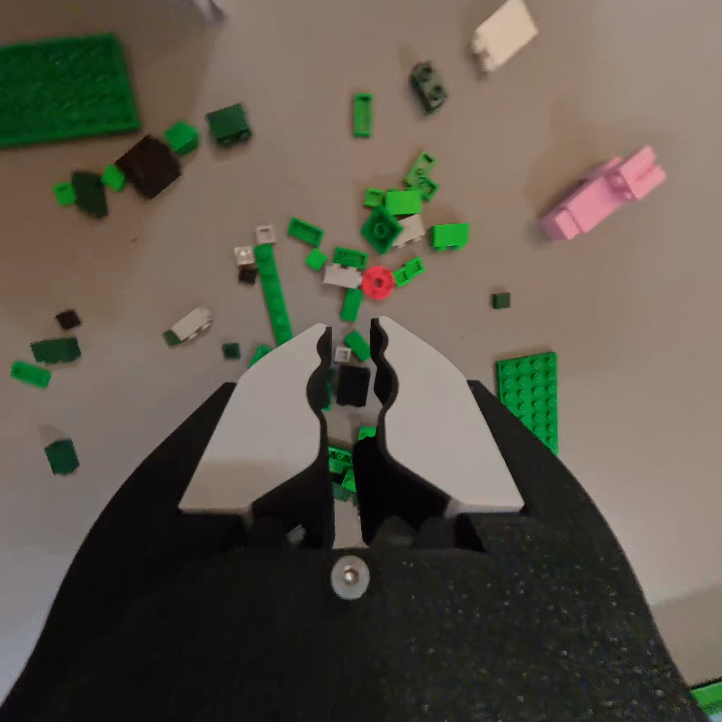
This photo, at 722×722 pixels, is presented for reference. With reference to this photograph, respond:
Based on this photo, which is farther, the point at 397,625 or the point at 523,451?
the point at 523,451

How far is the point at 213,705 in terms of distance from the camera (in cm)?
4.0

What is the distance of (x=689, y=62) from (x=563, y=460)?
0.205m

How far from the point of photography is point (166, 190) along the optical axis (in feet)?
0.478

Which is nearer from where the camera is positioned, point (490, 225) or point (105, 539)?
point (105, 539)

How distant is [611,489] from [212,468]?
244 mm

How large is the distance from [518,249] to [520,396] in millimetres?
79

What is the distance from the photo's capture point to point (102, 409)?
0.571 feet

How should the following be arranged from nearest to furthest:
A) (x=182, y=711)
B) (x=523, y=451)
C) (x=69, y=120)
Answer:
(x=182, y=711) → (x=523, y=451) → (x=69, y=120)

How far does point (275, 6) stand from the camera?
12.9 cm

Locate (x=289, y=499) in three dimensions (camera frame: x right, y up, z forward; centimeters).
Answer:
(-1.5, -2.8, 6.9)

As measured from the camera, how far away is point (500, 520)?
0.063 meters

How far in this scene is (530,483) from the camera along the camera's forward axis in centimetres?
6.9

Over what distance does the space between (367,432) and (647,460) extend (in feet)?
0.578

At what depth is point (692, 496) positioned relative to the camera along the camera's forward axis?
0.218 meters

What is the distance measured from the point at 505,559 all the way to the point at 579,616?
1.1 centimetres

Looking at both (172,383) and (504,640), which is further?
(172,383)

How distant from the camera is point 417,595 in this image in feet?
0.161

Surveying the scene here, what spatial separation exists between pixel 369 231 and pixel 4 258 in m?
0.171

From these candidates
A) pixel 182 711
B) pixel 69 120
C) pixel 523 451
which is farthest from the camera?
pixel 69 120

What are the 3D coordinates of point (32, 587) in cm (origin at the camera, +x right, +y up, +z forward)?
(-20.1, -13.8, 20.3)

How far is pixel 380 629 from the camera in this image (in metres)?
0.046

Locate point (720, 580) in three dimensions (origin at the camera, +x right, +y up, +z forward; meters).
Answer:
(0.253, -0.154, 0.241)
